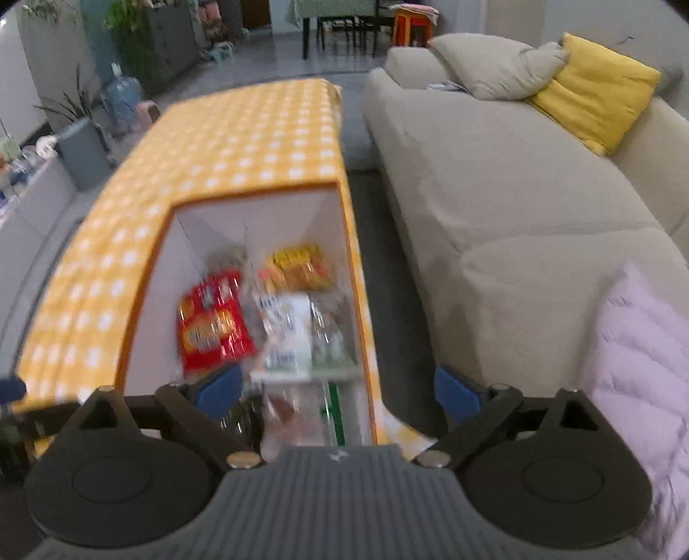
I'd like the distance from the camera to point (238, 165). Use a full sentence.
The camera sees point (238, 165) at a depth of 58.5 cm.
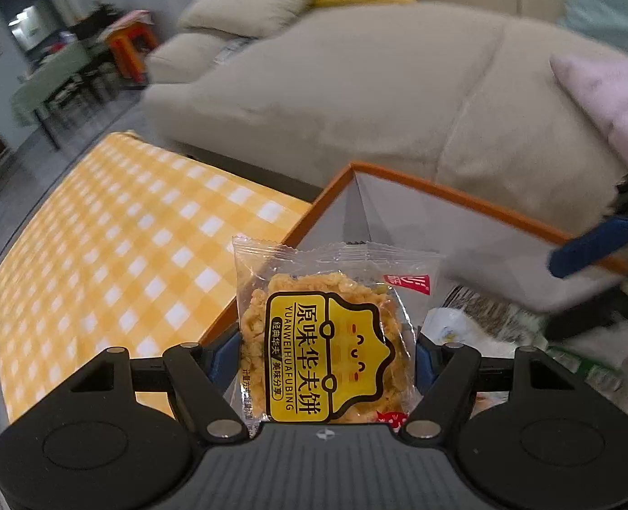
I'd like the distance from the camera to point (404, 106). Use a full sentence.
The camera sees point (404, 106) at a depth of 46.7 cm.
